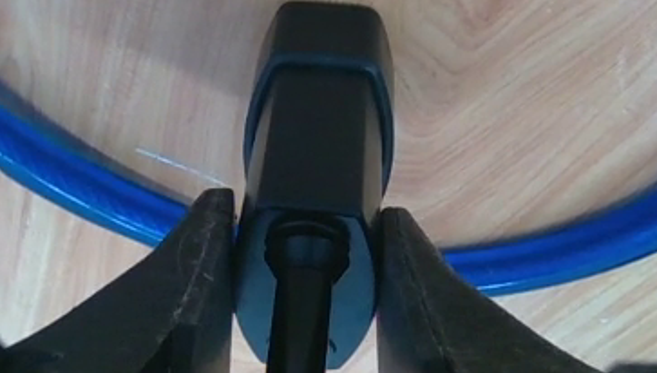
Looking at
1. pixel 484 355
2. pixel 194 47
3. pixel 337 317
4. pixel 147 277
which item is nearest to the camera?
pixel 484 355

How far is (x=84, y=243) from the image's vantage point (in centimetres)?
21.5

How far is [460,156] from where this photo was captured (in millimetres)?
178

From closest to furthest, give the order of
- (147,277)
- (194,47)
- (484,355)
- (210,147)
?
(484,355)
(147,277)
(194,47)
(210,147)

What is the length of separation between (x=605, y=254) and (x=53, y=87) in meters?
0.132

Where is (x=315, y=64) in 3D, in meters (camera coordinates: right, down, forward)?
(-0.002, -0.022, 0.138)

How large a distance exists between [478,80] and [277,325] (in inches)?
2.77

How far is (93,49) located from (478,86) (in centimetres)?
8.0

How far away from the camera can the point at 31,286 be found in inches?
9.31

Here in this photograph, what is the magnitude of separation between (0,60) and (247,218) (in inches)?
3.02

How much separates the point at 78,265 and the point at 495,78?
0.433 feet

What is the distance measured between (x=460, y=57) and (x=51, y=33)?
8.3 cm

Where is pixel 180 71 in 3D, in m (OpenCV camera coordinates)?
(-0.031, -0.024, 0.162)

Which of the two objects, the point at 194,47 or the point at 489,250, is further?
the point at 489,250

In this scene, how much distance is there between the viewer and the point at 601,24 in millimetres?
146

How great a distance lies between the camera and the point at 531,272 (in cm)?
19.6

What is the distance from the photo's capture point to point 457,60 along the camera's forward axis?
15.5cm

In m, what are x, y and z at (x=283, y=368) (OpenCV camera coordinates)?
(-0.007, 0.026, 0.115)

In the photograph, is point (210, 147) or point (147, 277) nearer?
point (147, 277)

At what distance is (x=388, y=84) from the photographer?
14.4 centimetres

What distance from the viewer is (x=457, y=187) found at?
0.610 feet

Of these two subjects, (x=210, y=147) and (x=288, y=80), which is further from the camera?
(x=210, y=147)

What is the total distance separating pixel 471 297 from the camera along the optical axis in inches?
3.87
